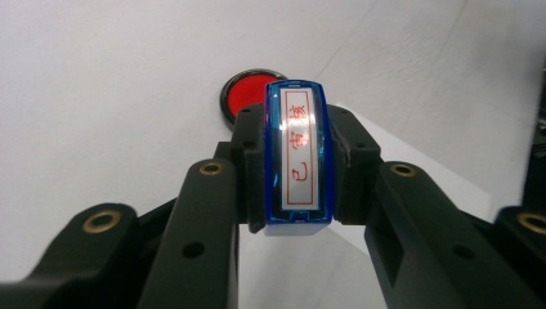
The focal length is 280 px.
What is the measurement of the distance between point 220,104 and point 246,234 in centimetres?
10.4

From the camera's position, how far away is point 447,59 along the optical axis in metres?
0.30

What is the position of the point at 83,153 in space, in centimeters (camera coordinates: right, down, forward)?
(-14.1, -0.1, 20.6)

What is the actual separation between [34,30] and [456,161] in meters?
0.40

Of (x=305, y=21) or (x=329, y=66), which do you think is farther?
(x=305, y=21)

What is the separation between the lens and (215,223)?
6.0 centimetres

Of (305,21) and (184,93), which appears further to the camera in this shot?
(305,21)

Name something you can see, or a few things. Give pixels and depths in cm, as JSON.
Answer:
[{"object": "blue stamp", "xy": [296, 157], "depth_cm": 9.7}]

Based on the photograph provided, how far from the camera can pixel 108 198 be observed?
0.19 meters

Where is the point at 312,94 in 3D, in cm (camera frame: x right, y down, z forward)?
(1.5, -2.3, 10.6)

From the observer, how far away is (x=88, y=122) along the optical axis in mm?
219

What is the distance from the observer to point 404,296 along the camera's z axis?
0.06 m

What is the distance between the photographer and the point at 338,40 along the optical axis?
0.965ft

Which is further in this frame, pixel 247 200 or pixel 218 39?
pixel 218 39

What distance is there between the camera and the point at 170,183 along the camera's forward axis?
20.3 cm

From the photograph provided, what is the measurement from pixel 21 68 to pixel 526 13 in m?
0.56

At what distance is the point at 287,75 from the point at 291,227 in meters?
0.19

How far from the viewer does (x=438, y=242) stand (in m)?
0.06
